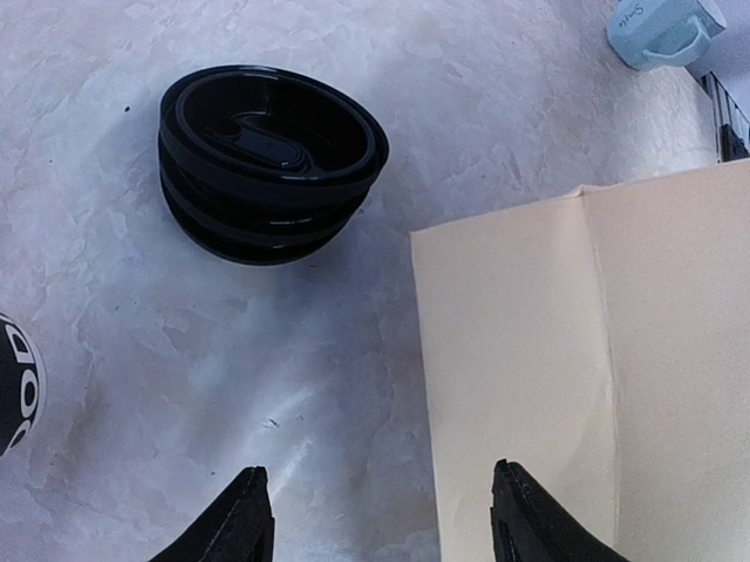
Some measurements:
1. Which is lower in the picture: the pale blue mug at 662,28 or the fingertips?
the fingertips
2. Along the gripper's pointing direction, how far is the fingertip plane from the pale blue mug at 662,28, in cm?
26.3
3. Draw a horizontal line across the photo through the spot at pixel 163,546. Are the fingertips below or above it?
above
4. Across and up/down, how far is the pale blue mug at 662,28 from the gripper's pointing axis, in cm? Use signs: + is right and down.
[+25.2, -17.6]
